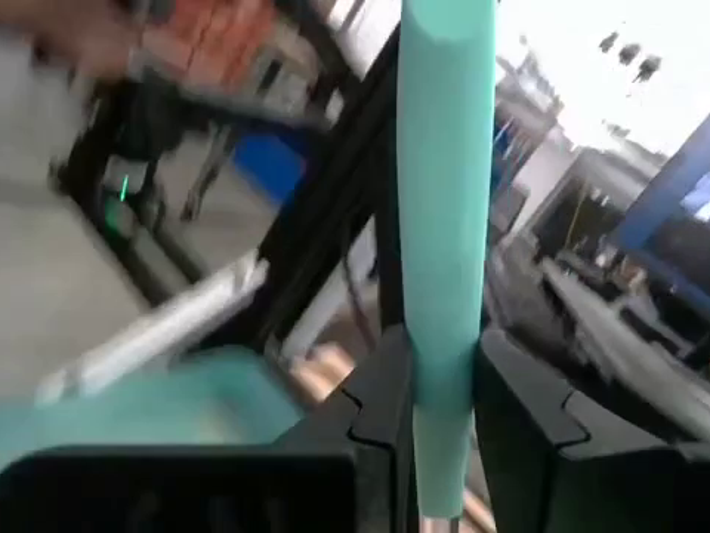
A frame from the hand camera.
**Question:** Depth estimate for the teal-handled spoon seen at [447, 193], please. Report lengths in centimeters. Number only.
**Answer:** 7.9

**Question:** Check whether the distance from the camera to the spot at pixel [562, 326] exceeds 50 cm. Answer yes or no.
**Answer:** Yes

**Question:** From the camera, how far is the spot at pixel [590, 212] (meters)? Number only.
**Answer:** 3.549

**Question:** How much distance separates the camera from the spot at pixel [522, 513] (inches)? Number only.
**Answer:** 2.9

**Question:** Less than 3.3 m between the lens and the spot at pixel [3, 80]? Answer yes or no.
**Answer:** Yes

